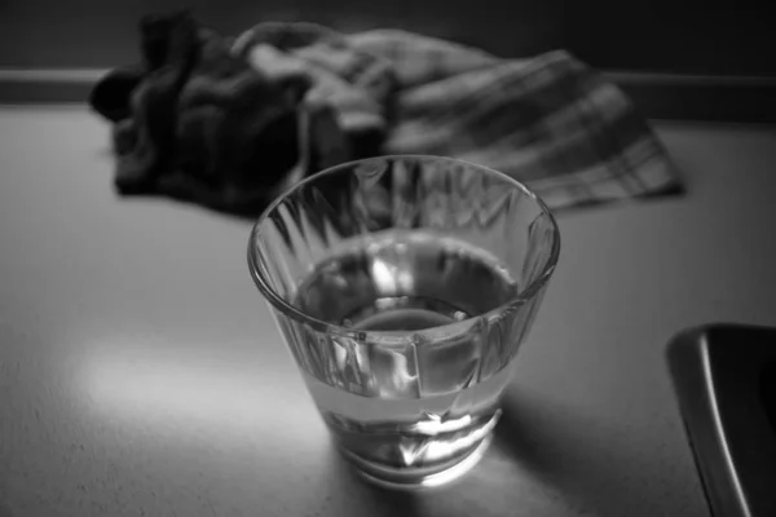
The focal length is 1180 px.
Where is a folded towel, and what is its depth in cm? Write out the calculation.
Position in the image: (365, 111)
Endpoints: (91, 101), (655, 137)
Size in the image = √((655 - 91)² + (137 - 101)²) = 565 px
Physical size ≈ 24.0 cm
Depth = focal length · physical size / size in the image = 1180 · 24.0 / 565 = 50.1 cm
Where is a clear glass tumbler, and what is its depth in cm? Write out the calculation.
Position in the image: (406, 304)
Endpoints: (398, 157), (414, 485)
Size in the image = √((414 - 398)² + (485 - 157)²) = 328 px
Physical size ≈ 10.7 cm
Depth = focal length · physical size / size in the image = 1180 · 10.7 / 328 = 38.5 cm
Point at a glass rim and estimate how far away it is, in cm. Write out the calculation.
Position in the image: (393, 335)
Endpoints: (251, 270), (559, 247)
Size in the image = √((559 - 251)² + (270 - 247)²) = 309 px
Physical size ≈ 8.5 cm
Depth = focal length · physical size / size in the image = 1180 · 8.5 / 309 = 32.5 cm
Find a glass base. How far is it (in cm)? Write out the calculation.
Position in the image: (418, 473)
Endpoints: (361, 474), (479, 460)
Size in the image = √((479 - 361)² + (474 - 460)²) = 119 px
Physical size ≈ 3.6 cm
Depth = focal length · physical size / size in the image = 1180 · 3.6 / 119 = 35.7 cm
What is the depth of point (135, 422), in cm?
38.3
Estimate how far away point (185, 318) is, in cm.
42.6
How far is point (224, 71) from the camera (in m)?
0.493
